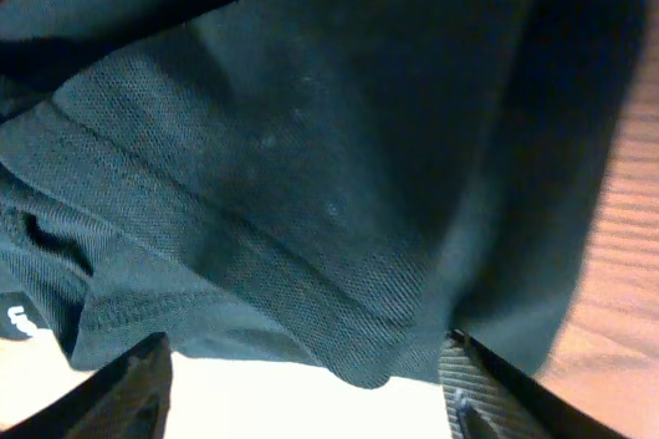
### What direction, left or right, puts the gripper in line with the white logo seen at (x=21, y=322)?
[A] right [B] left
B

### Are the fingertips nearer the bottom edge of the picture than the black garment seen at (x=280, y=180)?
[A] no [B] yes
B

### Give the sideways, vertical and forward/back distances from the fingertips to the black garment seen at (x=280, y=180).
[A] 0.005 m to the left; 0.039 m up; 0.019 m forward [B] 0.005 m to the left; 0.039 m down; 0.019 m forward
A

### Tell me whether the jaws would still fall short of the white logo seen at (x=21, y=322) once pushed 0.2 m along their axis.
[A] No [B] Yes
A

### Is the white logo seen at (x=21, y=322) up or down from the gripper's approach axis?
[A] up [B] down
B

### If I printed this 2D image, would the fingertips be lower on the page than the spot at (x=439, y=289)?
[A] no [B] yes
B

